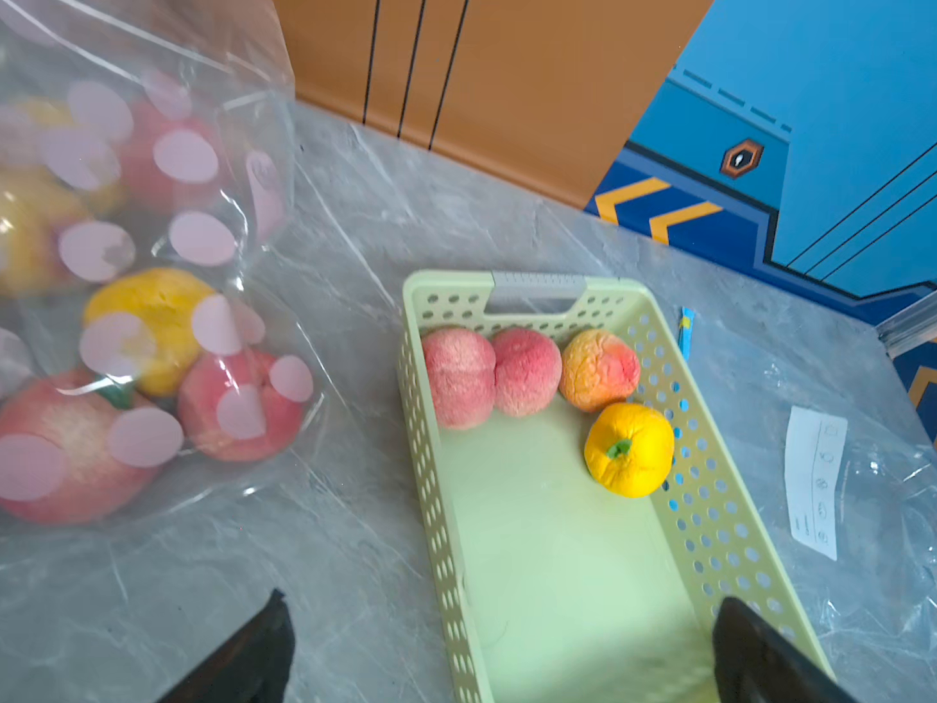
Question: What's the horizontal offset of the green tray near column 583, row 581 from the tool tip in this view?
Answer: Right 2.1 inches.

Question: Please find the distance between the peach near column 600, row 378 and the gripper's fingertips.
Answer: Around 10.0 inches.

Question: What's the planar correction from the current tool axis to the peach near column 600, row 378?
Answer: Right 2.8 inches / down 2.5 inches.

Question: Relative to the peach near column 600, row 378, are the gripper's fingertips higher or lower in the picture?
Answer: Lower.

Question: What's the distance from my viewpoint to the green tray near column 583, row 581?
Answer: Around 12.1 inches.

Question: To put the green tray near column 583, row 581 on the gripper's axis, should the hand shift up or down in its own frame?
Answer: Down.

